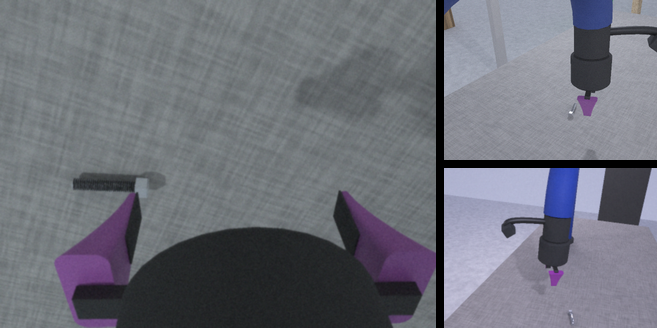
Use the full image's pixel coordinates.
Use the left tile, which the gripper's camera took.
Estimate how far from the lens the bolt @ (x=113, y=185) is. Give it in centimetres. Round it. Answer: Its depth is about 24 cm.
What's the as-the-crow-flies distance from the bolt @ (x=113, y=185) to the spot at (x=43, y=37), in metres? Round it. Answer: The distance is about 0.09 m.
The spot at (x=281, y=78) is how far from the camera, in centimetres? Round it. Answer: About 22 cm from the camera.
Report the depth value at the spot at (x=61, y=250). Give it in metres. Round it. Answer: It's about 0.28 m away.
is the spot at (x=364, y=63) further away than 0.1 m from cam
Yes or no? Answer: yes
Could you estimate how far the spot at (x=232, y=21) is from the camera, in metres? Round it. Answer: Around 0.20 m.
